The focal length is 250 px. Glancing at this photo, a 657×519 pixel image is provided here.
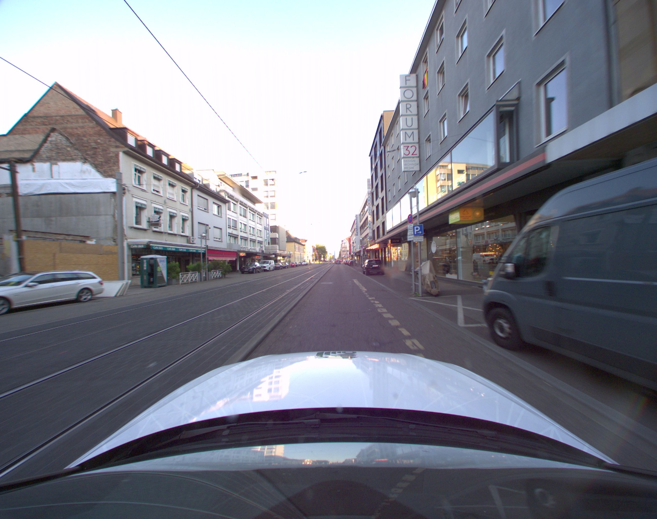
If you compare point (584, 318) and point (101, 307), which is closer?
point (584, 318)

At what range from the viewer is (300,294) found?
10507 mm

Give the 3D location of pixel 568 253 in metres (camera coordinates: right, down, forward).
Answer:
(2.78, -0.06, 2.91)

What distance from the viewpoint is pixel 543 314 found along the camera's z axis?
10.7 feet

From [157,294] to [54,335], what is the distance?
8.99 m

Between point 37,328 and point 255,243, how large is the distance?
45111 mm

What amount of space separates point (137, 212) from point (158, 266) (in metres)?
6.86

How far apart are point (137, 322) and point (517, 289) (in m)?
8.17

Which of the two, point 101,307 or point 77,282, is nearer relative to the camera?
point 101,307

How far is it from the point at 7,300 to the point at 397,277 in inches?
783

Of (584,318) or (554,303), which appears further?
(554,303)

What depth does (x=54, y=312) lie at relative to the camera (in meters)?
8.93

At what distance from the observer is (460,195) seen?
31.7 ft

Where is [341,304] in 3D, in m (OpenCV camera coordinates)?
(0.27, 1.56, 8.40)

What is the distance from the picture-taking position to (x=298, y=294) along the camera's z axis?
410 inches

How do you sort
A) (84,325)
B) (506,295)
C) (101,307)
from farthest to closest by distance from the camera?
1. (101,307)
2. (84,325)
3. (506,295)

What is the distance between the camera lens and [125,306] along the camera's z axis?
9.59 metres

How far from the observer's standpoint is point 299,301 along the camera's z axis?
29.7 ft

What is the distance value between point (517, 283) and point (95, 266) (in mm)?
22711

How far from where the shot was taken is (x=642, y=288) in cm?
220

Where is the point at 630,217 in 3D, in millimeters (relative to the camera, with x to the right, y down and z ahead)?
(2801, -381, 2320)

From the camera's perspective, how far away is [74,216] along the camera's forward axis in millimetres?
18411

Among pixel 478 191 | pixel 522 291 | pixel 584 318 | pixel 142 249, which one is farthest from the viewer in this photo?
pixel 142 249
